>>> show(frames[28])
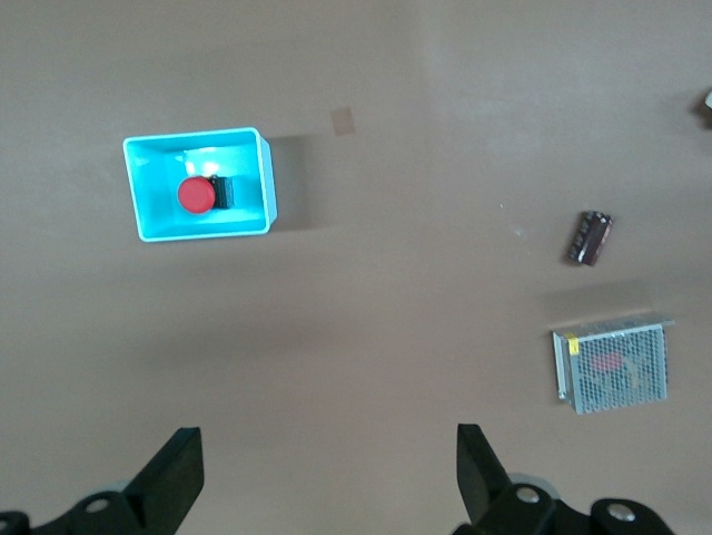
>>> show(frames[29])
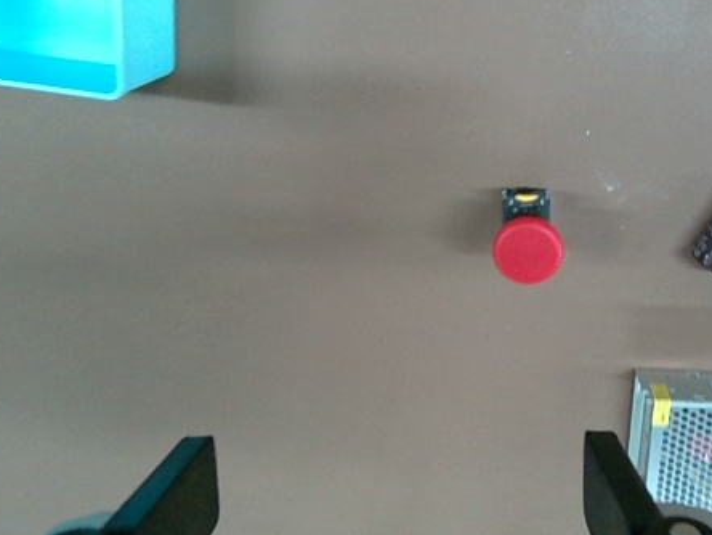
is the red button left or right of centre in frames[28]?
left
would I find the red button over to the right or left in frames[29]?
right
